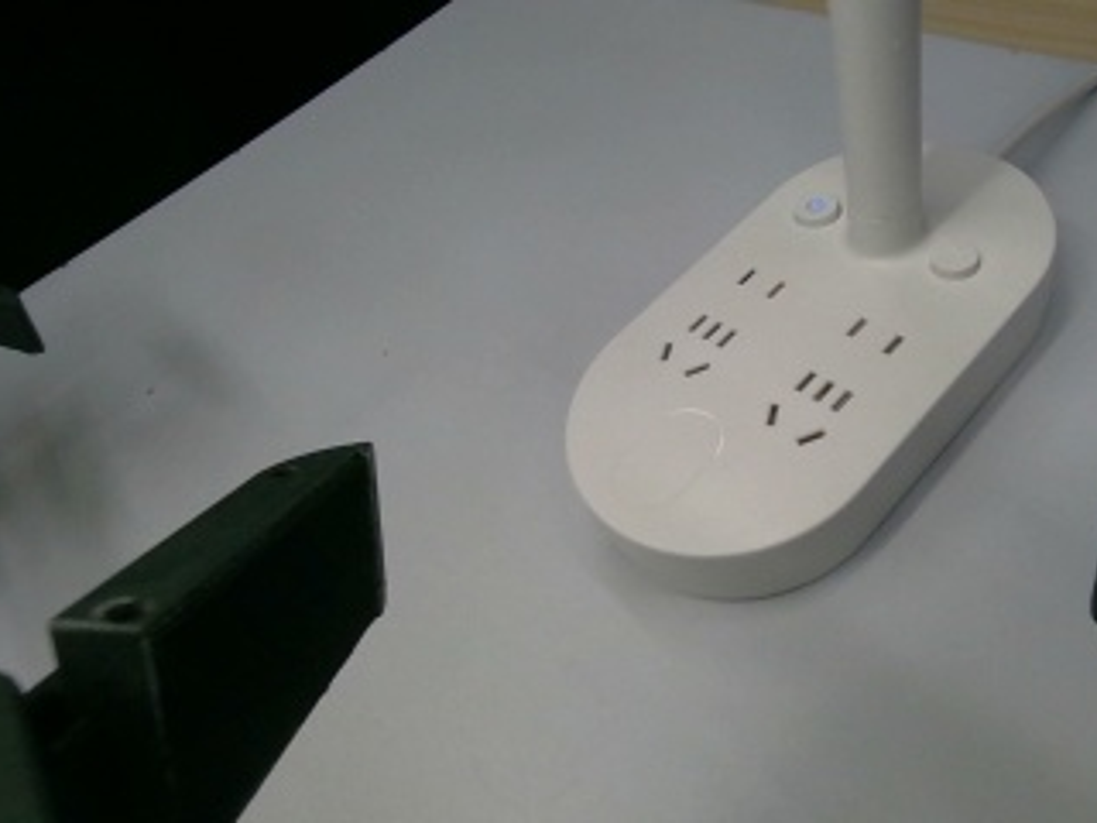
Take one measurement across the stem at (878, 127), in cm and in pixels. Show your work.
Actual size: about 2.1 cm
Edge pixels: (846, 128), (922, 127)
Size in the image = sqrt((922 - 846)^2 + (128 - 127)^2) = 76 px
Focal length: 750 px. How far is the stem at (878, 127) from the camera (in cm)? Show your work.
Depth = focal length * actual size / size in the image = 750 * 2.1 / 76 = 20.7 cm
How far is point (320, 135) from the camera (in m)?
0.47
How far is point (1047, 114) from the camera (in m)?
0.28
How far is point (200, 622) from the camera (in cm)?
6.1
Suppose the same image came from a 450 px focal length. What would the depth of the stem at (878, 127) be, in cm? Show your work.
Depth = focal length * actual size / size in the image = 450 * 2.1 / 76 = 12.4 cm
